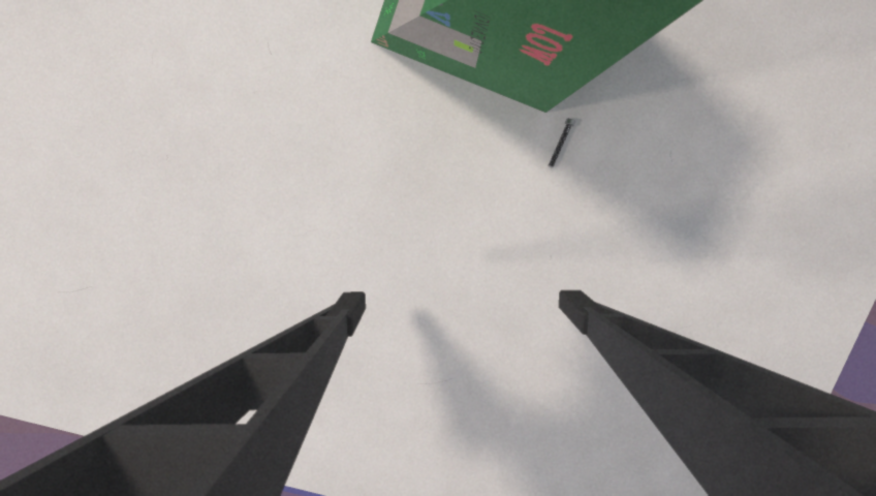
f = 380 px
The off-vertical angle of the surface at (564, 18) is 0°.
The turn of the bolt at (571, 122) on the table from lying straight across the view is 68°.
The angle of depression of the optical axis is 80°.
